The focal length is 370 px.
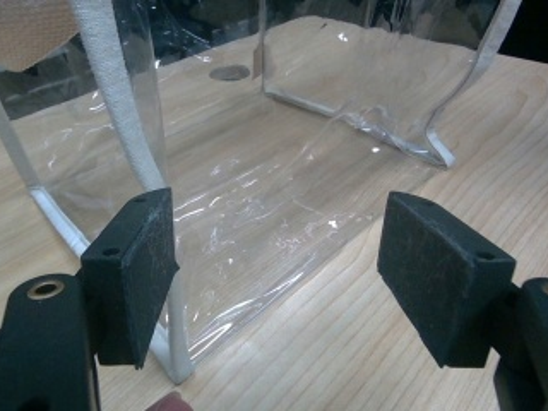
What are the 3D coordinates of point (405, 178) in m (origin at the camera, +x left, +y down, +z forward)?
(-0.096, -0.020, 0.282)

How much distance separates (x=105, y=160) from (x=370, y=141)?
227mm

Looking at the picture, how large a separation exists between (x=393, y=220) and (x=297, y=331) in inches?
4.28

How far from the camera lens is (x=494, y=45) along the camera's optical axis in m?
0.250

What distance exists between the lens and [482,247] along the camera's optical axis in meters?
0.076

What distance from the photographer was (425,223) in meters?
0.087

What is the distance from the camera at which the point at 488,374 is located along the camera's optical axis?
17.5 cm

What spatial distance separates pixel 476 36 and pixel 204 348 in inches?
10.21

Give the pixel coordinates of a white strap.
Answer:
(117,95)

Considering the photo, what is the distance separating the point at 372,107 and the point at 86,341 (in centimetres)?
35.5

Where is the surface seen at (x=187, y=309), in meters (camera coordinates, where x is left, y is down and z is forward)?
(0.047, 0.057, 0.199)

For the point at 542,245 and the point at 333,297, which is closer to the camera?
the point at 333,297

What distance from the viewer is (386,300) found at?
204 mm

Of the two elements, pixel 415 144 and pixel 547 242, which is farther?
pixel 415 144

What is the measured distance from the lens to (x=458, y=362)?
0.078 metres

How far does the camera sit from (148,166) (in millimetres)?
109

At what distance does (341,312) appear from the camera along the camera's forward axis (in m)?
0.198

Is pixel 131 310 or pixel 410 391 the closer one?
pixel 131 310
